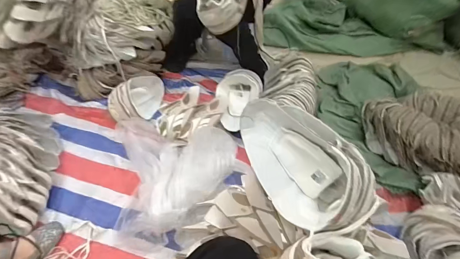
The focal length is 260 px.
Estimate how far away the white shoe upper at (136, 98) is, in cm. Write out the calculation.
Opposite edges: (107, 96), (163, 96)
Actual span ≈ 23.1 cm
Span in the image = 163 - 107 = 56 px
Distance from the camera = focal length * actual span / span in the image = 260 * 23.1 / 56 = 107.2 cm
